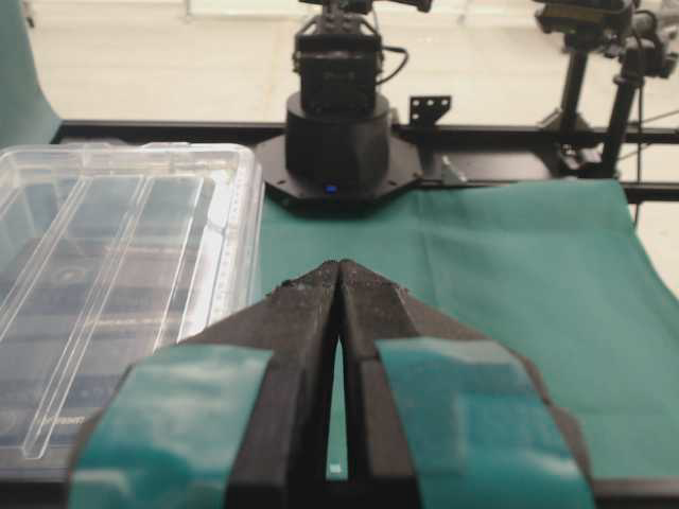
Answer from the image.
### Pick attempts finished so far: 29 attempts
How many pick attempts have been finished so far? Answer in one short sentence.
So far, 29 attempts have been finished.

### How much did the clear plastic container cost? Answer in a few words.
Can't tell from a photo.

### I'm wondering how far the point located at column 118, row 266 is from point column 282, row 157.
0.374 metres

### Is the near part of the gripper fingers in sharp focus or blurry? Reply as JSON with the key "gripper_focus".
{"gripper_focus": "blurry"}

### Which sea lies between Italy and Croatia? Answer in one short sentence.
The Adriatic Sea lies between Italy and Croatia.

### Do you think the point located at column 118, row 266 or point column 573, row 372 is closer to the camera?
the point located at column 118, row 266

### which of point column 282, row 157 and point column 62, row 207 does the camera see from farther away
point column 282, row 157

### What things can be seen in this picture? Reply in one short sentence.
There is a clear plastic box, a green cloth, black mechanical equipment on a dark frame, and a pair of gripper fingers with teal patches.

